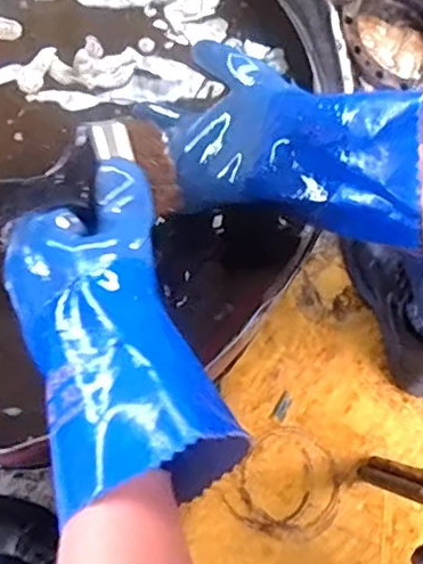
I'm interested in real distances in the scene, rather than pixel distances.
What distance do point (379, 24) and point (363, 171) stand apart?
684 millimetres

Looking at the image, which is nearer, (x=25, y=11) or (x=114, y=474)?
(x=114, y=474)

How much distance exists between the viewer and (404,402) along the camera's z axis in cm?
84.9

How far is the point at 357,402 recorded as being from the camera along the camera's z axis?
0.845 meters

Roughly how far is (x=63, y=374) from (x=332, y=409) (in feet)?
1.905

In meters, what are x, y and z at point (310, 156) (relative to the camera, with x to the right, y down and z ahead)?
(0.063, -0.080, 0.414)

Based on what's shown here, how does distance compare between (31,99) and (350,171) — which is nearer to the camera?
(350,171)

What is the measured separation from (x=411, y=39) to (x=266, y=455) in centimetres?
63.3

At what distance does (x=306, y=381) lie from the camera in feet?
2.784

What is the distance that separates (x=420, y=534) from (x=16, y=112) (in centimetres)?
66.6

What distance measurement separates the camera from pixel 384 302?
837mm

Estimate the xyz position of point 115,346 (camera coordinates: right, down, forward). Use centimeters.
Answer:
(-4.7, 3.1, 31.5)

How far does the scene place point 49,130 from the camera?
0.557 m

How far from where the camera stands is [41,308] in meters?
0.346

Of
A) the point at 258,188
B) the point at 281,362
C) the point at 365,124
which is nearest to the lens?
the point at 365,124

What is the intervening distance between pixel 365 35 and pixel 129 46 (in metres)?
0.525

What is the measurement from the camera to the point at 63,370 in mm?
318

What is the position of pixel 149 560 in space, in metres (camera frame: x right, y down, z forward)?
(-0.026, 0.118, 0.280)

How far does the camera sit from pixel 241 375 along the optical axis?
2.740 ft

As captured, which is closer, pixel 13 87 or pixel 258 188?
pixel 258 188

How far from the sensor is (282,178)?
1.404 ft

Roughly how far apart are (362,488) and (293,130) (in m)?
0.549

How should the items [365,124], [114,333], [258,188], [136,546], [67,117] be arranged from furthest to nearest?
[67,117] > [258,188] > [365,124] > [114,333] > [136,546]
